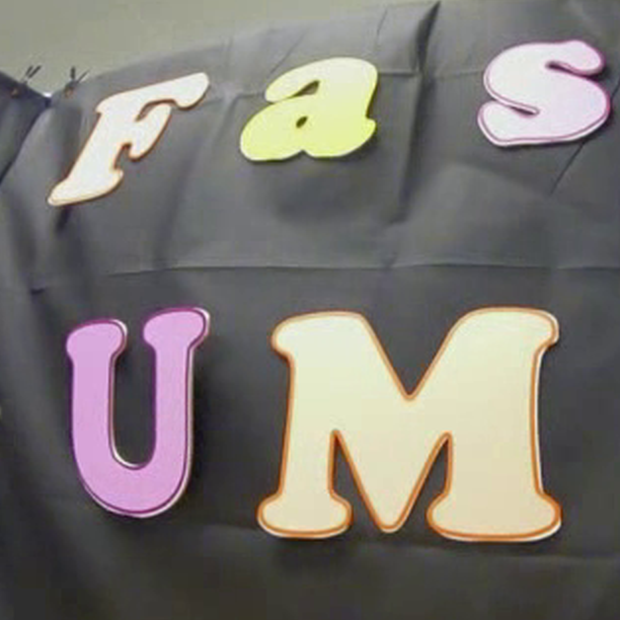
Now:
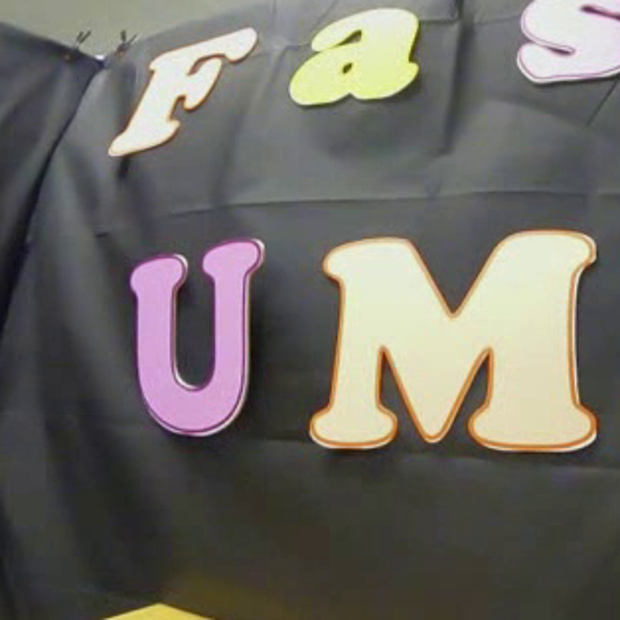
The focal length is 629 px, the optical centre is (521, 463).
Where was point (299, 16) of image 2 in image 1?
[254, 62]
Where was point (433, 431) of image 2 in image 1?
[389, 520]
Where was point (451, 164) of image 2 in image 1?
[407, 232]
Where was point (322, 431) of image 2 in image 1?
[272, 519]
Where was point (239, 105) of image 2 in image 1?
[186, 157]
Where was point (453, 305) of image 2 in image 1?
[409, 386]
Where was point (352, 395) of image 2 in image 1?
[303, 481]
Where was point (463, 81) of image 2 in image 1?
[421, 141]
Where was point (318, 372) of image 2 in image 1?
[267, 454]
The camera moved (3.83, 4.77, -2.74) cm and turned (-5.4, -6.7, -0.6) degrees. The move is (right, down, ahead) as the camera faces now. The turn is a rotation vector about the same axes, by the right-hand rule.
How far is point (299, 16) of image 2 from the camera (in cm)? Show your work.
Same point in image 1: (254, 62)
Lens distortion: too large to triangulate
Estimated depth ≈ 85.3 cm
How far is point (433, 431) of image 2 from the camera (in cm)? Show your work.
Same point in image 1: (389, 520)
Lens distortion: too large to triangulate
Estimated depth ≈ 76.5 cm
